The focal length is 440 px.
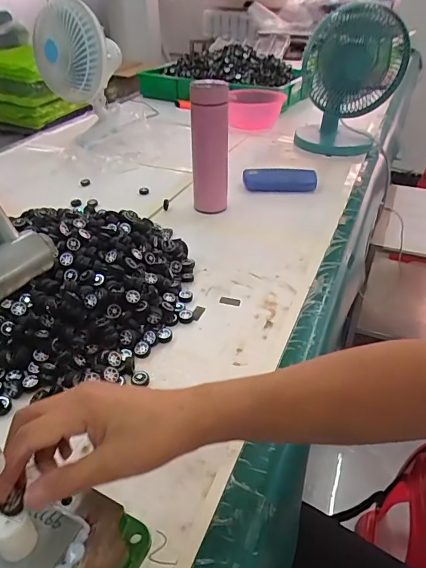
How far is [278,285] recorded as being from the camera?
62.4 centimetres

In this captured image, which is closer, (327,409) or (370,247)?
(327,409)

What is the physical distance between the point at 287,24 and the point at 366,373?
2650 mm

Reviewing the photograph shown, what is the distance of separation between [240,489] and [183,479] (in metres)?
0.051

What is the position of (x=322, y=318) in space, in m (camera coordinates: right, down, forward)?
(0.143, 0.045, 0.572)

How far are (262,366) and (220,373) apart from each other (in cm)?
5.1

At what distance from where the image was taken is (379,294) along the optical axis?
157.1cm

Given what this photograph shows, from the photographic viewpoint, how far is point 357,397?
326 millimetres

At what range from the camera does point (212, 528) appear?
35.5 centimetres

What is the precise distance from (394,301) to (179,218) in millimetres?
1085

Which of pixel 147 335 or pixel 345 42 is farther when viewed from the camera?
pixel 345 42

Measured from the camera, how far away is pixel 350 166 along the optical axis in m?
1.034

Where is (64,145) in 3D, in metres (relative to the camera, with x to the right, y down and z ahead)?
(-0.366, -0.339, 1.070)

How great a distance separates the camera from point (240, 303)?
590mm

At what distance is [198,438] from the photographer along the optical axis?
12.04 inches

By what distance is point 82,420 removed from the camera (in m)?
0.286

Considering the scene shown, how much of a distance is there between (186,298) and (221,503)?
0.278 m

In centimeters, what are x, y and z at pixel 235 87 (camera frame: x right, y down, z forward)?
(6.9, -59.0, 131.2)

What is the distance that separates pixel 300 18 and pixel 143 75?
146.7 centimetres

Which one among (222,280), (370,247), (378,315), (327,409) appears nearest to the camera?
(327,409)

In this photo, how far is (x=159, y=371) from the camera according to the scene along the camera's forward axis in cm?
49.0

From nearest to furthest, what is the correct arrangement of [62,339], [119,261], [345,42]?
[62,339], [119,261], [345,42]

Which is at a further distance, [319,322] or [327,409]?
[319,322]
